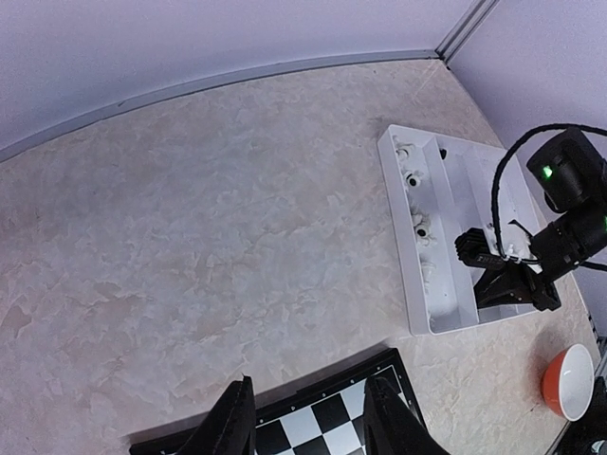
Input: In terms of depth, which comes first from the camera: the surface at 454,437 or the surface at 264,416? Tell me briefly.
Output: The surface at 264,416 is nearer.
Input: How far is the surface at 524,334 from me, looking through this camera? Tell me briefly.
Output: It's roughly 40.5 cm from the lens.
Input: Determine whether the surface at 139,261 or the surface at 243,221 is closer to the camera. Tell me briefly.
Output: The surface at 139,261 is closest.
